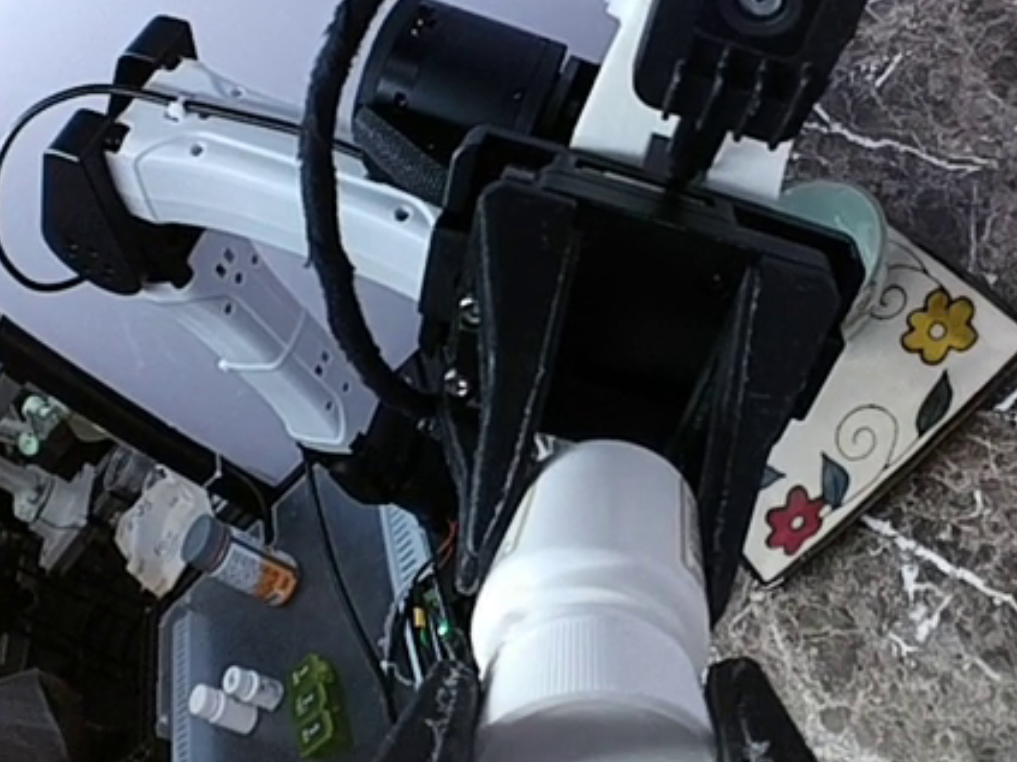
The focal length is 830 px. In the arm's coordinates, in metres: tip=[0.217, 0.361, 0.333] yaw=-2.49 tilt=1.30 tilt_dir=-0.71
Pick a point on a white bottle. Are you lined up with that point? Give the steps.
White bottle: at (595, 743)
Spot straight below the gripper: (593, 696)
Gap right in the image ≈ 0.008 m
Gap up in the image ≈ -0.010 m
Image right, in the arm's axes = (cos(yaw), sin(yaw)) = (cos(-2.49), sin(-2.49)) = (-0.795, -0.606)
Image up, in the arm's axes = (-sin(yaw), cos(yaw)) = (0.606, -0.795)
Move = gap right × image right + gap up × image up = 0.008 × (-0.795, -0.606) + (-0.010) × (0.606, -0.795) = (-0.012, 0.003) m
Goal = tip + move = (0.217, 0.361) + (-0.012, 0.003) = (0.205, 0.364) m
Distance to move = √((-0.012)² + 0.003²) = 0.012 m
Lined up (within 0.02 m)? 0.012 < 0.02, so yes
